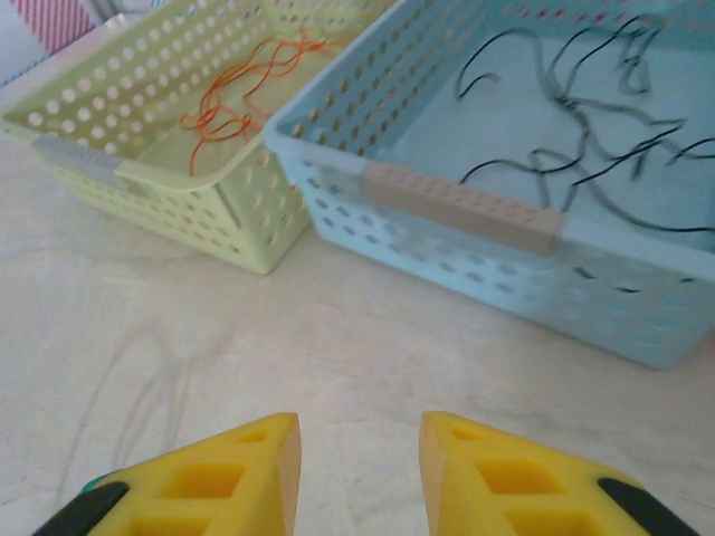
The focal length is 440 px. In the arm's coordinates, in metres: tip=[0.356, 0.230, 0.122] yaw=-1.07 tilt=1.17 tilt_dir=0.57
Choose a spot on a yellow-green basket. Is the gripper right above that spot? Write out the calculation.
Yellow-green basket: pixel (190, 208)
Where the gripper would land: (403, 530)
Offset right in the picture: about -0.099 m
Offset up in the picture: about 0.146 m
Picture right, in the arm's axes = (cos(yaw), sin(yaw)) = (cos(-1.07), sin(-1.07)) = (0.480, -0.877)
Picture up, in the arm's axes = (-sin(yaw), cos(yaw)) = (0.877, 0.480)
Move = offset right * picture right + offset up * picture up = -0.099 * (0.480, -0.877) + 0.146 * (0.877, 0.480) = (0.081, 0.157) m
Goal = tip + move = (0.356, 0.230) + (0.081, 0.157) = (0.437, 0.387) m
Distance to move = sqrt(0.081^2 + 0.157^2) = 0.177 m
Lined up (within 0.02 m)? 0.177 >= 0.02, so no
